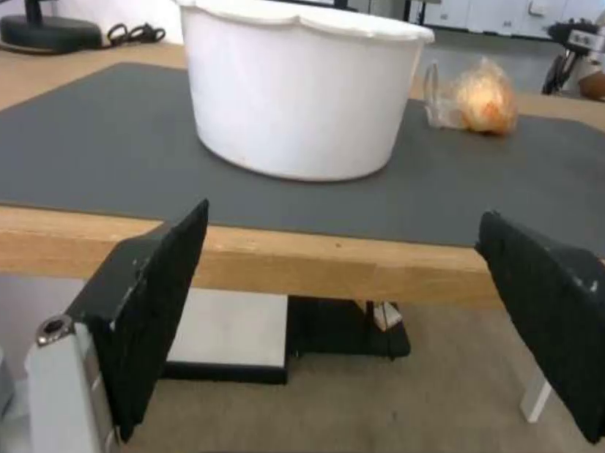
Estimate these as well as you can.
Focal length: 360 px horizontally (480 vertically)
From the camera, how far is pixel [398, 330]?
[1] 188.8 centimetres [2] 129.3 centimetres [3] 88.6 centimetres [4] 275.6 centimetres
[2] 129.3 centimetres
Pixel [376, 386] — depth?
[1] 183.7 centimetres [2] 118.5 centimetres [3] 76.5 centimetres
[2] 118.5 centimetres
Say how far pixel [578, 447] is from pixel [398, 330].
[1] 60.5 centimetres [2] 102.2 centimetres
[1] 60.5 centimetres
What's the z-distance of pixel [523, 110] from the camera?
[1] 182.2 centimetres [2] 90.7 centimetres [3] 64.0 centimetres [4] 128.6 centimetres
[3] 64.0 centimetres
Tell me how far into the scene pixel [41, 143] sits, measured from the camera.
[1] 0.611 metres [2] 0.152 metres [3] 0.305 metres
[3] 0.305 metres
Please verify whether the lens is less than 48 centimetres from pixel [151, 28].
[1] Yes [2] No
[2] No
